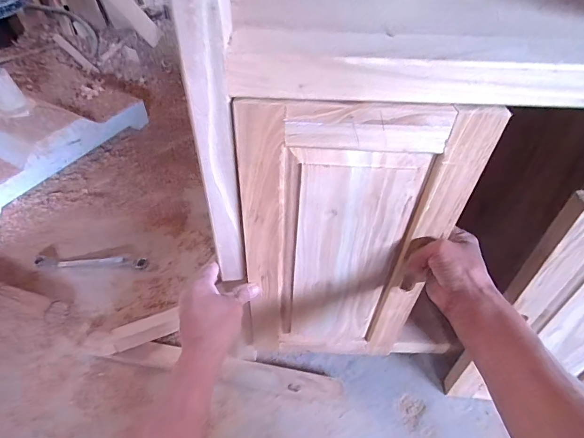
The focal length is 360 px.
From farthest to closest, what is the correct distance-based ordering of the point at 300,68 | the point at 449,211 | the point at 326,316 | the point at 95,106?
the point at 95,106 → the point at 326,316 → the point at 449,211 → the point at 300,68

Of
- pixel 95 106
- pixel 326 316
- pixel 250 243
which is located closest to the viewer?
pixel 250 243

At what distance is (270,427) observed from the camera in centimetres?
65.4

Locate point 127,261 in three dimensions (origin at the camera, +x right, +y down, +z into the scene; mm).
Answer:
(-398, 103, 880)

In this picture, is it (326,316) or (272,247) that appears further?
(326,316)

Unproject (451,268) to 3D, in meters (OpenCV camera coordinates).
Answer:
(0.173, 0.053, 0.396)

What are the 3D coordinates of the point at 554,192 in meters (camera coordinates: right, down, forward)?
(0.439, -0.044, 0.609)

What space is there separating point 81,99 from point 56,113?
0.550 ft

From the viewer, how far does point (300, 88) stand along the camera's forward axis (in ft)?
1.010

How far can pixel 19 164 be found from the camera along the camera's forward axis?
95.9 cm

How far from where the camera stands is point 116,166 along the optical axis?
3.671 ft

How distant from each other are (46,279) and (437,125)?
2.923 ft

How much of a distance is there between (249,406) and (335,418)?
159mm

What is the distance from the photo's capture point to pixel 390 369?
0.734m

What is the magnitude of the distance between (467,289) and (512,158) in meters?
0.396

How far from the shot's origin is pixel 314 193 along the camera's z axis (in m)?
0.387

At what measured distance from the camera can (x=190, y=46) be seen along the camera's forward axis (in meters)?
0.283

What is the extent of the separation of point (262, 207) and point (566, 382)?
1.058 ft

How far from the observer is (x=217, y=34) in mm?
278

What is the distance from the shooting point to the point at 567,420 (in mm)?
300

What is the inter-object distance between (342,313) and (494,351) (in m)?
0.234

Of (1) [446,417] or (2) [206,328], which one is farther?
(1) [446,417]

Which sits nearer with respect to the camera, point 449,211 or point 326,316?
point 449,211
